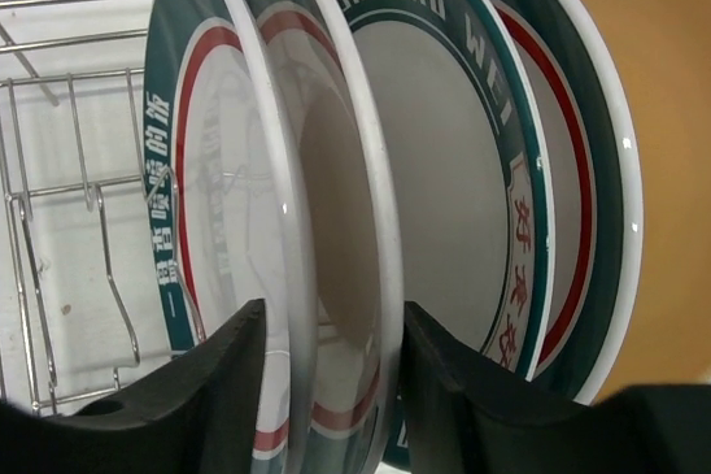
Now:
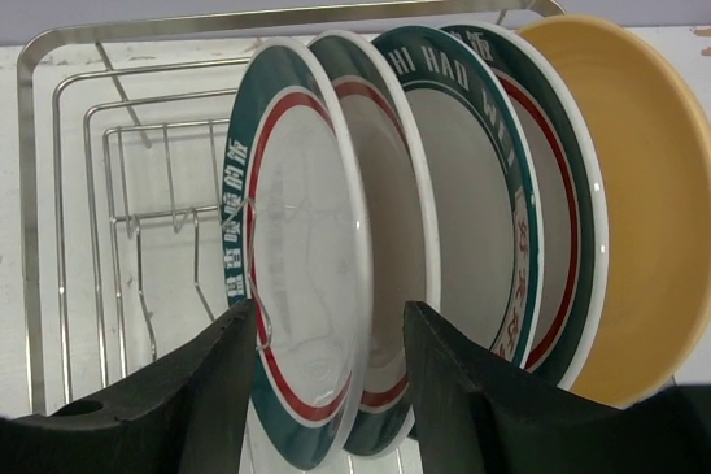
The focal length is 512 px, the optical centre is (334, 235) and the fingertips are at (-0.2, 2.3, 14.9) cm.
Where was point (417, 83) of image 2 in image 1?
[377, 14]
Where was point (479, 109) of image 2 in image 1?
[460, 46]
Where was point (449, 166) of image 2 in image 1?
[420, 121]
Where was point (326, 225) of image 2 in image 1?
[267, 196]
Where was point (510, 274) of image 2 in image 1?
[504, 263]
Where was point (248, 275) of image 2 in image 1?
[181, 259]
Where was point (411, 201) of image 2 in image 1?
[360, 175]
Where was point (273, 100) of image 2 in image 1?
[192, 39]
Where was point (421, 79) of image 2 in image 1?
[382, 8]
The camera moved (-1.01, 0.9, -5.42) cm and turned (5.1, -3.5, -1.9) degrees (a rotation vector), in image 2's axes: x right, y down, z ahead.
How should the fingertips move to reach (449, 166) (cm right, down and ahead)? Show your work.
In image 1: (420, 121)
Lens distortion: small
Corrected for the turn = (420, 121) rotated by (-5.1, 3.5, 1.9) degrees = (454, 170)
Shift in x = 454 − 449 = 5 px, too small to triangulate
Depth by eye ≈ 22.1 cm
Right of the camera = (x − centre x) × depth ÷ focal length = (449 − 334) × 22.1 ÷ 512 = 5.0 cm
Down from the camera = (y − centre y) × depth ÷ focal length = (166 − 235) × 22.1 ÷ 512 = -3.0 cm
Offset = (right, down, depth) − fingertips = (5.0, -3.0, 22.1) − (-0.2, 2.3, 14.9) = (5.2, -5.3, 7.2) cm
Between the fingers? no
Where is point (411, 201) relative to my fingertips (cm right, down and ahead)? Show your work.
In image 1: (360, 175)
Lens distortion: small
Corrected for the turn = (360, 175) rotated by (-5.1, 3.5, 1.9) degrees = (392, 222)
Shift in y = 222 − 201 = 21 px
Pixels from centre = 222 − 235 = -13 px
Depth = (focal length × move down − pixels from centre × move ahead) ÷ shift = (512 × 0.9 − (-13) × (-5.42)) ÷ 21 = (460.8 − 70.46) ÷ 21 = 390.34 ÷ 21 = 18.6 cm
Right of the camera = (x − centre x) × depth ÷ focal length = (411 − 334) × 18.6 ÷ 512 = 2.8 cm
Down from the camera = (y − centre y) × depth ÷ focal length = (201 − 235) × 18.6 ÷ 512 = -1.2 cm
Offset = (right, down, depth) − fingertips = (2.8, -1.2, 18.6) − (-0.2, 2.3, 14.9) = (3.0, -3.5, 3.7) cm
Between the fingers? no
